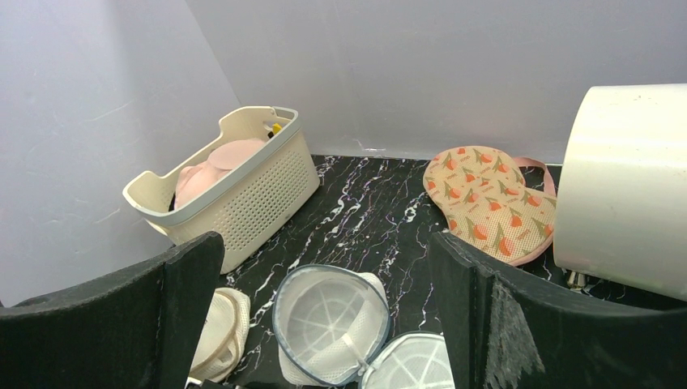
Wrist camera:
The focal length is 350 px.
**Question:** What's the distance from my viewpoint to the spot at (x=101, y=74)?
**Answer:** 75.0 cm

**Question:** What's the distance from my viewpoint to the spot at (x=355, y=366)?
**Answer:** 47.5 cm

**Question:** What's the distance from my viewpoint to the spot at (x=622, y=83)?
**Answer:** 56.6 cm

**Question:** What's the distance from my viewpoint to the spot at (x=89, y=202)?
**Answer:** 76.1 cm

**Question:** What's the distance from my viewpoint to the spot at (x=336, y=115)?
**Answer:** 91.0 cm

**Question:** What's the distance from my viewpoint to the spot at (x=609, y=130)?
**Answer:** 35.8 cm

